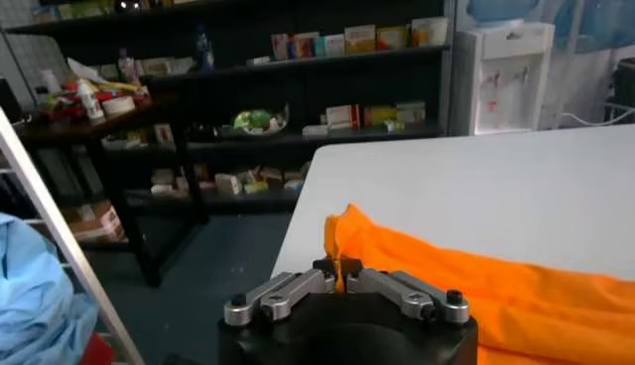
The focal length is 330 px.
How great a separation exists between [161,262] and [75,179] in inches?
38.30

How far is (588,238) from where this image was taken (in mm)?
321

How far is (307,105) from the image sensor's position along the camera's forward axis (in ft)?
6.074

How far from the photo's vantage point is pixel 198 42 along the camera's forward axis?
1593mm

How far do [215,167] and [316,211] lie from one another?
1.767 metres

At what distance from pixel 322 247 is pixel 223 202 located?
1.646 meters

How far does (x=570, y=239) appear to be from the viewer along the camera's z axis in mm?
323

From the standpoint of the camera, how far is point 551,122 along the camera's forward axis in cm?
167.6

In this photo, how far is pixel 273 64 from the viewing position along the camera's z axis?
1562 millimetres

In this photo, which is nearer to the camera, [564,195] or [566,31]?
[564,195]

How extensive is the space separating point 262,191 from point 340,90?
0.746m

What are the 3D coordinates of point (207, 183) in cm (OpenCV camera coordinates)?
(-69.3, -2.4, 206.3)

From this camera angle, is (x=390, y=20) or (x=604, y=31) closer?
(x=604, y=31)

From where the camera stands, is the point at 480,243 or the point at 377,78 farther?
the point at 377,78

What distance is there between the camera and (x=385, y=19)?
5.305 feet

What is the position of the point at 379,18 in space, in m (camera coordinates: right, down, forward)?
(0.307, -0.841, 1.618)

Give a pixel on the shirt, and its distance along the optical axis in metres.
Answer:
[495, 283], 0.279 metres

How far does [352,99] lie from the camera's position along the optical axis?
180.0 cm
